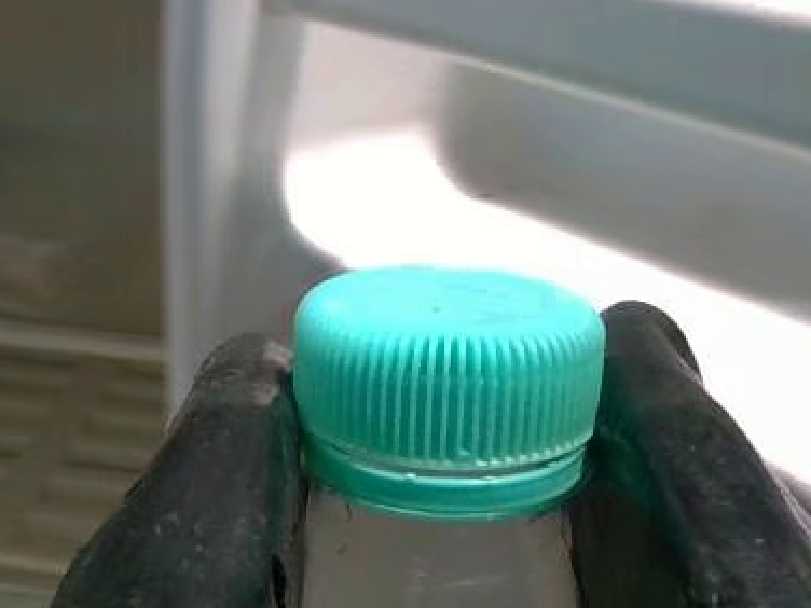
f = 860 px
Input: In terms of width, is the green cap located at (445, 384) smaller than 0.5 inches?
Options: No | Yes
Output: No
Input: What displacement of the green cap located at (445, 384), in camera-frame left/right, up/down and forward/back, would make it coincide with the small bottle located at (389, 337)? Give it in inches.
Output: 0.2 inches to the left, 0.1 inches up, 0.1 inches forward
